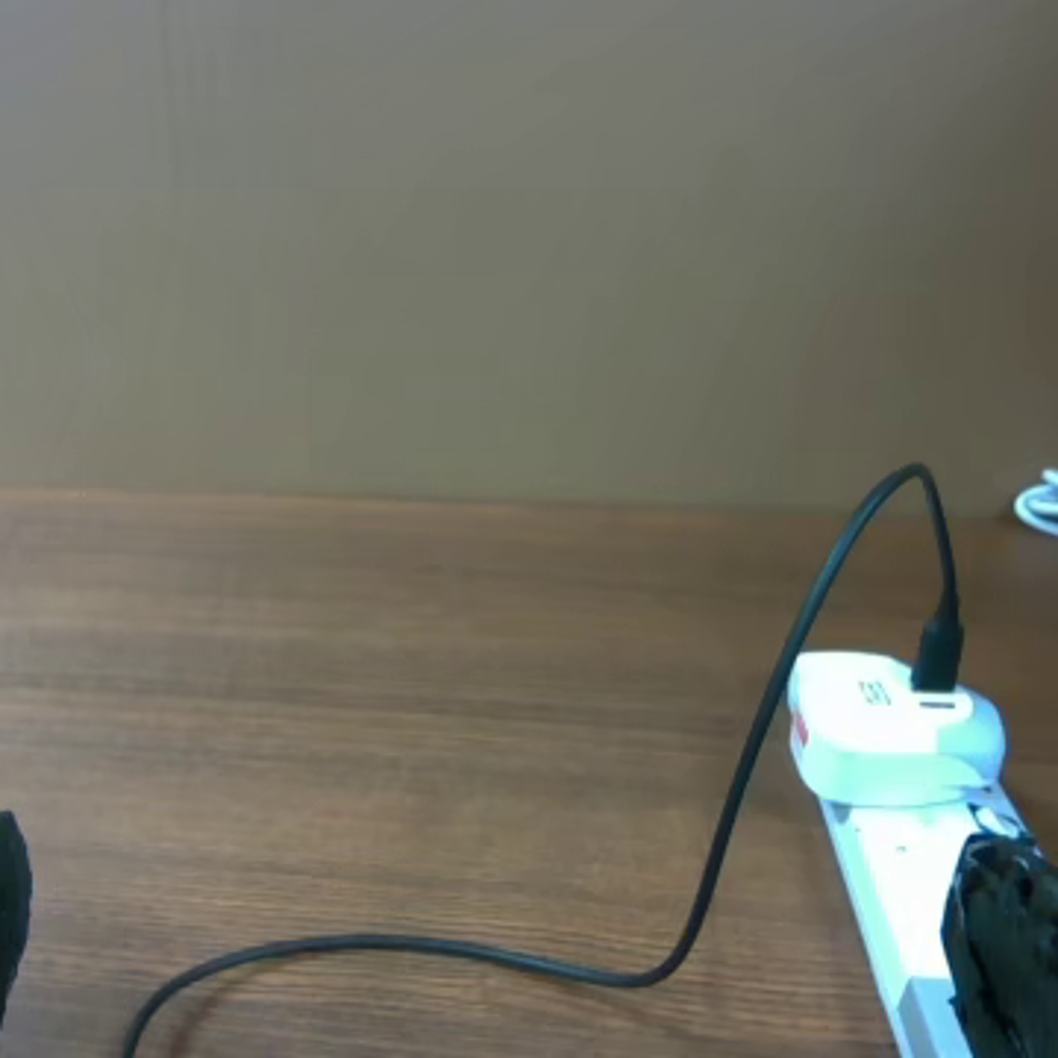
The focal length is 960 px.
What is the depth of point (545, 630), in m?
0.495
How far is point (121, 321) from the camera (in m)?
0.608
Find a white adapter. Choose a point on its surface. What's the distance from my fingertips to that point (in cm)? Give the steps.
Where the fingertips would meet: pixel (488, 876), depth ~ 9.5 cm
White adapter: pixel (900, 747), depth ~ 32.9 cm
Ahead = object depth - fingertip depth = 32.9 - 9.5 = 23.4 cm
Right of the fingertips ~ 14.3 cm
Down from the fingertips ~ 4.2 cm
Distance = sqrt(ahead**2 + right**2 + down**2) = sqrt(23.4**2 + 14.3**2 + 4.2**2) = 27.7 cm
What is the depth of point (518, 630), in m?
0.495
